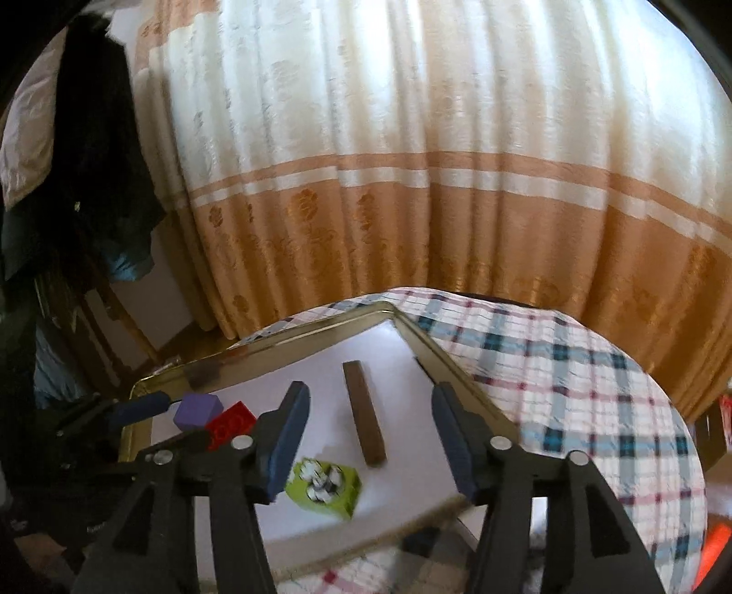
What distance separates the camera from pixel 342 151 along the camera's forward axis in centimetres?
47.7

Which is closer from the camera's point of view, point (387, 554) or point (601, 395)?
point (387, 554)

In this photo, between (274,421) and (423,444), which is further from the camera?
(423,444)

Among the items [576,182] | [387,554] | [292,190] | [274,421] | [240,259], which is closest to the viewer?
[274,421]

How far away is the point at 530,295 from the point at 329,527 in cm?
49.0

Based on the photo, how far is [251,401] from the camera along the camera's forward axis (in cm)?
24.6

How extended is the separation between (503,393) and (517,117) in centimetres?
40.1

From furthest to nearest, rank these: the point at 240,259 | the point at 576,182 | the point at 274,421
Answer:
the point at 240,259 > the point at 576,182 > the point at 274,421

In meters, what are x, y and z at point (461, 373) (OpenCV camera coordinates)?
(0.070, 0.045, 0.204)

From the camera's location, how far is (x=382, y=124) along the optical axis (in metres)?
0.439

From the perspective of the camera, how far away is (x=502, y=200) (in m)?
0.405

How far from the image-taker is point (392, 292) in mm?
382

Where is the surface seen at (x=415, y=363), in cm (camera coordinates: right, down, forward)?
(4.3, 4.6, 26.1)

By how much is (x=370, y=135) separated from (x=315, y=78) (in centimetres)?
19.5

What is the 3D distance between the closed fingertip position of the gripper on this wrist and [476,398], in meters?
0.099

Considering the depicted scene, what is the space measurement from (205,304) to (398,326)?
118.2 centimetres

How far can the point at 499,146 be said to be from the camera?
1.170ft

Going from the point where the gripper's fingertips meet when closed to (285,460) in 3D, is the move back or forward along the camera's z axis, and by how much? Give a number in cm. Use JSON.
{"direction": "back", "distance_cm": 5.0}

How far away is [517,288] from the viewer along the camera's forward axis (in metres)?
0.473

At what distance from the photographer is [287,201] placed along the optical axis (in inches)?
24.65

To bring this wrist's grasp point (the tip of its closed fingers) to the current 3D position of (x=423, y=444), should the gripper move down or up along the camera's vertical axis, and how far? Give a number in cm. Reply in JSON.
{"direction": "down", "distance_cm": 6.5}

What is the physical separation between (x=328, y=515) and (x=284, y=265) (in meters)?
0.737

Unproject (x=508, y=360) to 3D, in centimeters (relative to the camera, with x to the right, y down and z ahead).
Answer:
(14.4, 4.7, 26.4)

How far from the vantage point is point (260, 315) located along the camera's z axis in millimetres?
1017

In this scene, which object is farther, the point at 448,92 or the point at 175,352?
the point at 175,352

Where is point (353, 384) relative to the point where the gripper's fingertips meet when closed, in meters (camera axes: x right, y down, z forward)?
(-0.014, 0.023, 0.103)

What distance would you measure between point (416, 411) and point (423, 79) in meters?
0.486
